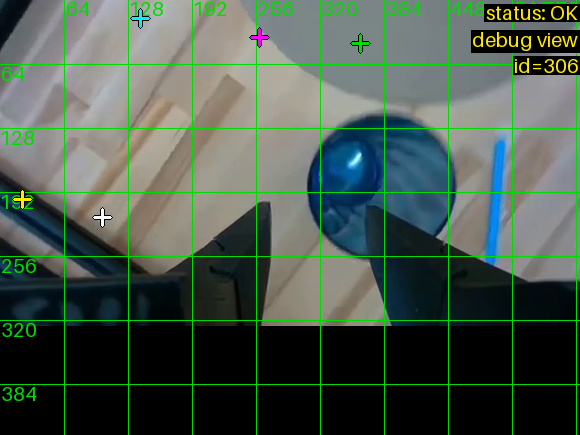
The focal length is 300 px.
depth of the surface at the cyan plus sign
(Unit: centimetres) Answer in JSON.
{"value_cm": 27.9}
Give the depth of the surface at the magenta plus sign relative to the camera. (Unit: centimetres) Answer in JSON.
{"value_cm": 27.8}
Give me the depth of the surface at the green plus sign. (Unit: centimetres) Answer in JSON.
{"value_cm": 27.8}
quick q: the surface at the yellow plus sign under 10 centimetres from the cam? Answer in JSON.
{"value": false}
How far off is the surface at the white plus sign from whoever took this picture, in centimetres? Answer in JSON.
{"value_cm": 29.1}
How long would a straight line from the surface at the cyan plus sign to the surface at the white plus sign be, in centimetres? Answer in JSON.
{"value_cm": 19.3}
